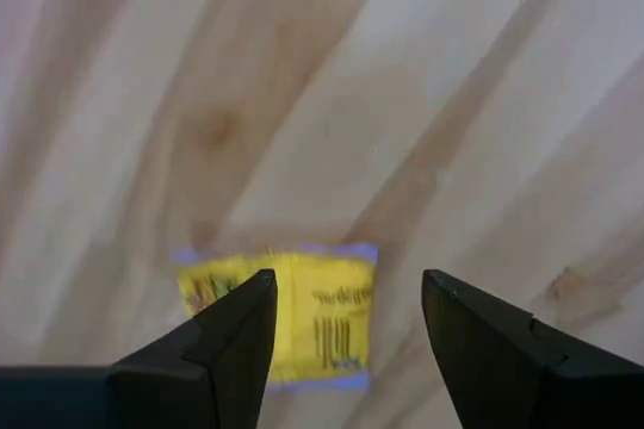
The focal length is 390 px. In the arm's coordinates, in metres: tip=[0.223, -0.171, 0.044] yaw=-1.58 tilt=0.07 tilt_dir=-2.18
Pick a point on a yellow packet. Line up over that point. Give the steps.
Yellow packet: pixel (324, 280)
Where the gripper would land: (332, 213)
Gap right in the image ≈ -0.004 m
Gap up in the image ≈ -0.022 m
Image right, in the arm's axes = (cos(yaw), sin(yaw)) = (cos(-1.58), sin(-1.58)) = (-0.009, -1.000)
Image up, in the arm's axes = (-sin(yaw), cos(yaw)) = (1.000, -0.009)
Move = gap right × image right + gap up × image up = -0.004 × (-0.009, -1.000) + (-0.022) × (1.000, -0.009) = (-0.022, 0.004) m
Goal = tip + move = (0.223, -0.171) + (-0.022, 0.004) = (0.201, -0.167) m
Length of the move = √((-0.022)² + 0.004²) = 0.022 m
Lined up already (within 0.02 m)? 0.022 ≥ 0.02, so no
